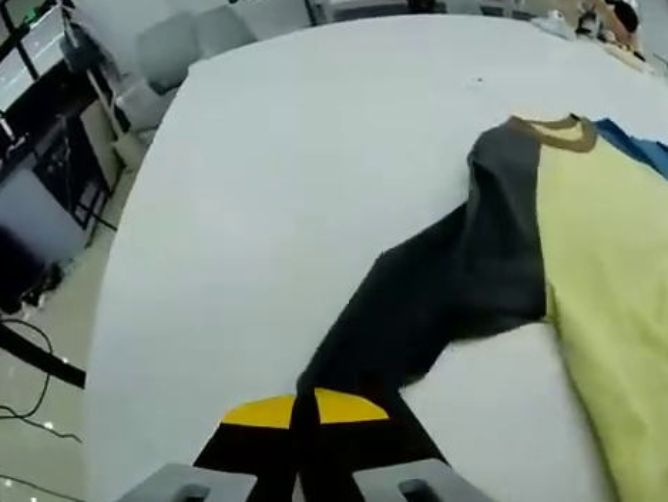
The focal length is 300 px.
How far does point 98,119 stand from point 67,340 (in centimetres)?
145.9

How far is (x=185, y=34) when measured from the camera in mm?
1274

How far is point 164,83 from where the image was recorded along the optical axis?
1.441m

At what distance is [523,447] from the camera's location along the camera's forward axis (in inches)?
4.20

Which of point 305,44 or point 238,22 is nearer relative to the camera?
point 305,44

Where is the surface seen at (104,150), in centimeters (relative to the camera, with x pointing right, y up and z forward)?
(-156.4, 72.2, 156.8)

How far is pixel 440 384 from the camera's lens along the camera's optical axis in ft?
0.451

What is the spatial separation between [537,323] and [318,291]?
0.137 meters

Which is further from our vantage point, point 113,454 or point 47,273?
point 47,273

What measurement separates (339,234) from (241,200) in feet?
0.319

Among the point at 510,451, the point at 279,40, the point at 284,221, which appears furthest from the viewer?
the point at 279,40

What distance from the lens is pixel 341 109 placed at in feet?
1.056

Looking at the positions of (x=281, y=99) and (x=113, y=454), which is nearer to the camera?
(x=113, y=454)

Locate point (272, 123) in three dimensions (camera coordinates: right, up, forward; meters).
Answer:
(-0.069, 0.150, 0.328)

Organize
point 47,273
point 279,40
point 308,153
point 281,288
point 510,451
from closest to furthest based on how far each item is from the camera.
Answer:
1. point 510,451
2. point 281,288
3. point 308,153
4. point 279,40
5. point 47,273

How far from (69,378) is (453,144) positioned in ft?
2.038

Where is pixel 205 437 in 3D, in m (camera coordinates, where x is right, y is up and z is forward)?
(-0.068, -0.103, 0.133)

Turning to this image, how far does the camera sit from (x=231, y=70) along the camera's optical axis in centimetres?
53.4

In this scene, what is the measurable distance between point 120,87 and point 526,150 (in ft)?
7.638

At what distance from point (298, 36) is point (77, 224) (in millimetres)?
1615

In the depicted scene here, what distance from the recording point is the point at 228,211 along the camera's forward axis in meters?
0.241

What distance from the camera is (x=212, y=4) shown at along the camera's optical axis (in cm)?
157.3

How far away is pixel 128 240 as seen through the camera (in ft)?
0.807
